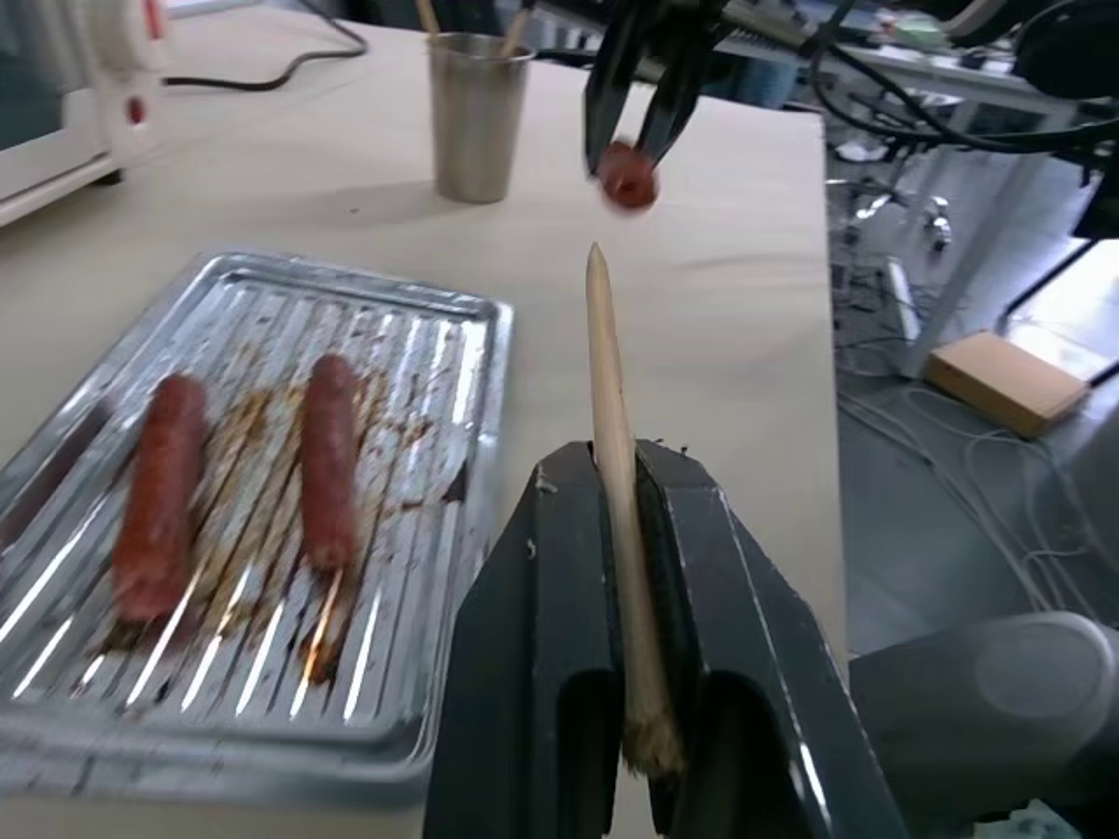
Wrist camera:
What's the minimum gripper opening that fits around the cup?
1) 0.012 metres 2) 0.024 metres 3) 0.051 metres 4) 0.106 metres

3) 0.051 metres

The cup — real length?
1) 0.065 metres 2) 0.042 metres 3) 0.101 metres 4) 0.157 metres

3) 0.101 metres

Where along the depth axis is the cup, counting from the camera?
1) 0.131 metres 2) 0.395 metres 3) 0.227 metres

2) 0.395 metres

